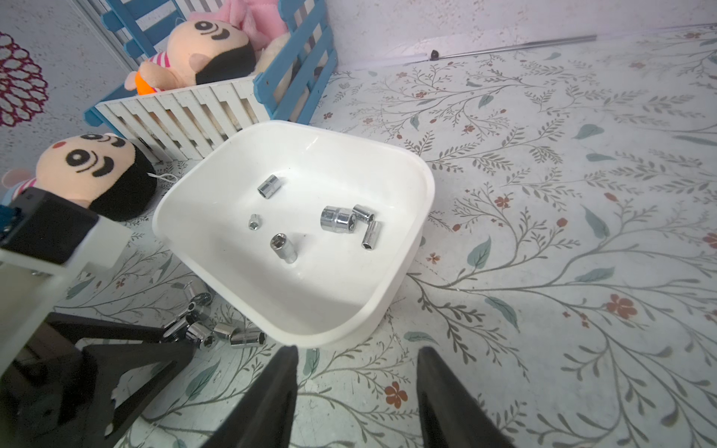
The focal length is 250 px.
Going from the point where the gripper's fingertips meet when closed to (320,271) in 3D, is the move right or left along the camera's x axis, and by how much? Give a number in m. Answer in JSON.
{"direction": "left", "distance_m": 0.034}

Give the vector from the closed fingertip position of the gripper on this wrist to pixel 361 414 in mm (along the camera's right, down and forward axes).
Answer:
(4, 73, 74)

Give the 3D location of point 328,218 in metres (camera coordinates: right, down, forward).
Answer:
(-0.027, -0.001, 0.255)

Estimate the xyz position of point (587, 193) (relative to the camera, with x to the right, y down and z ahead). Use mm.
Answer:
(212, -22, 227)

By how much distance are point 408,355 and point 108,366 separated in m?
0.189

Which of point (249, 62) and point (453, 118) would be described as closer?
point (453, 118)

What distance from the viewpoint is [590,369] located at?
15.8 centimetres

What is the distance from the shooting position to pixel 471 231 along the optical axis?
0.230 metres

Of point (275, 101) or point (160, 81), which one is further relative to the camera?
point (160, 81)

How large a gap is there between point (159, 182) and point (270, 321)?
38.0 cm

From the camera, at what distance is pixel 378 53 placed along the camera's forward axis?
1.655 ft

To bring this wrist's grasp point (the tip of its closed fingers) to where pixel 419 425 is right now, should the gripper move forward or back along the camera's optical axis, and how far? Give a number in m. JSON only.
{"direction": "forward", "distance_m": 0.065}

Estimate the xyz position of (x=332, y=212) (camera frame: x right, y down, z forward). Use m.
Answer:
(-0.023, -0.006, 0.256)

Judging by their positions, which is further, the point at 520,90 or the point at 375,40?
the point at 375,40

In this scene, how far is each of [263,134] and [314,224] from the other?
0.410ft

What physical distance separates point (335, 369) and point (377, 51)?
0.528 meters

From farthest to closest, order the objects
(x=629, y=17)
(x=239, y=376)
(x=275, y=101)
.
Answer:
(x=629, y=17) > (x=275, y=101) > (x=239, y=376)

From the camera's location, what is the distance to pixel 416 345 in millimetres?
186

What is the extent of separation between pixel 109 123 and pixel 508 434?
1.915 feet

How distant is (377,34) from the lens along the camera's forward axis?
484mm

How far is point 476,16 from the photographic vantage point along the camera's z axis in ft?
1.432

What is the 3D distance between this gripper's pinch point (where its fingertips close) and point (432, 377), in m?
0.030

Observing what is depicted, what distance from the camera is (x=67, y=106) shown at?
1.781ft

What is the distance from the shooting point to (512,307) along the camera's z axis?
0.613 ft

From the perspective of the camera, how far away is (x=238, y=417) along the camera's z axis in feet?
0.204

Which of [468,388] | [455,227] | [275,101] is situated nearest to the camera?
[468,388]

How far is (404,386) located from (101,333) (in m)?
0.221
